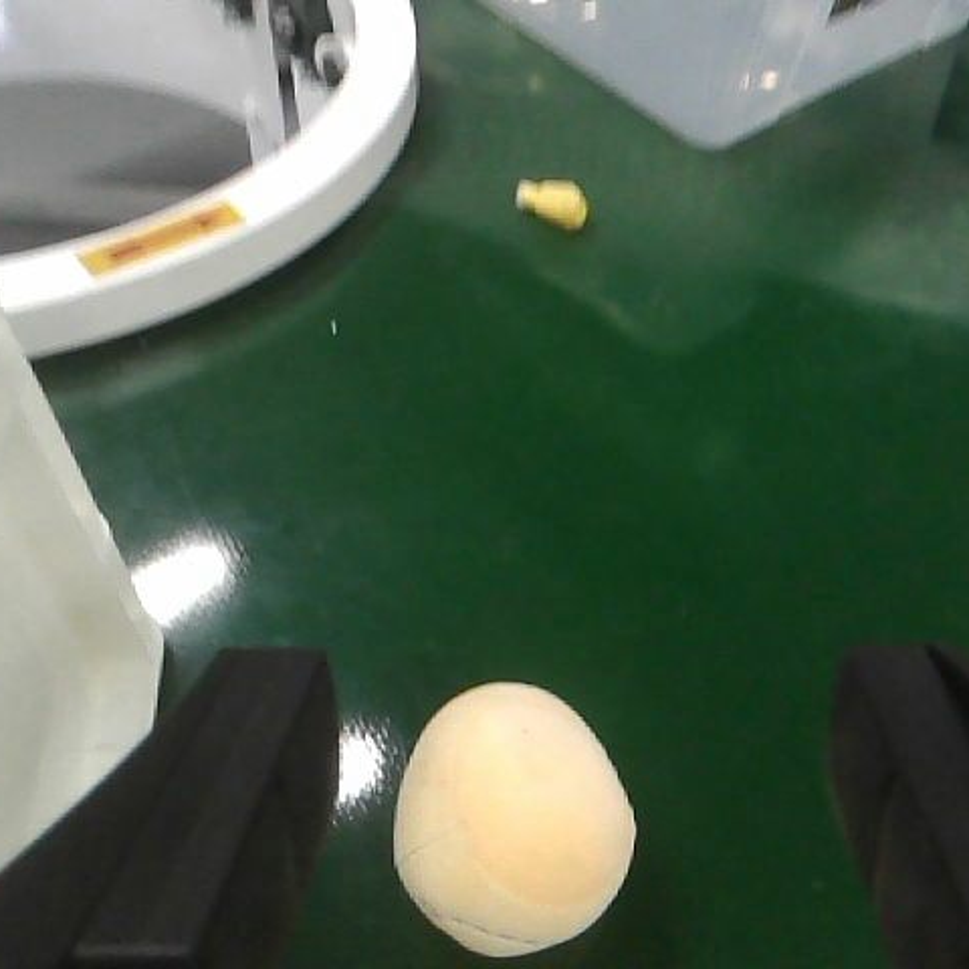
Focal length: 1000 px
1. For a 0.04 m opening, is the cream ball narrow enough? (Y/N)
N.
